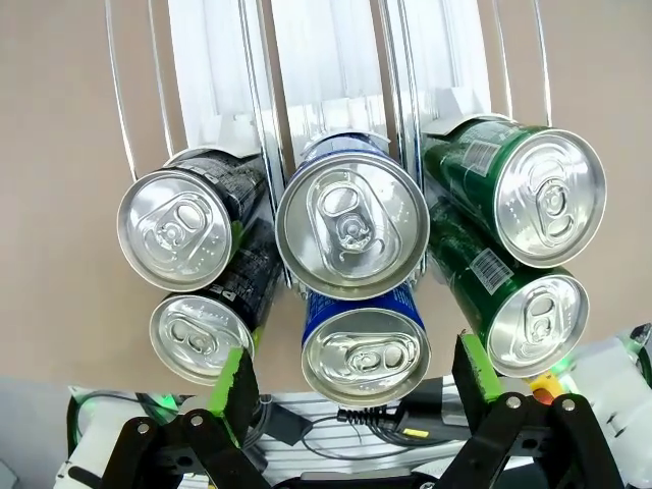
**Any idea how wide the can seen at <365, 354> is? Reply in plain English.**
Best guess: 50 mm.

**Between the can seen at <365, 354> and the rack seen at <397, 92>, how far is it? Reply in plain English.**
approx 176 mm

**Which is further into the scene, the rack seen at <397, 92> or the can seen at <365, 354>? Reply in plain English.**
Probably the rack.

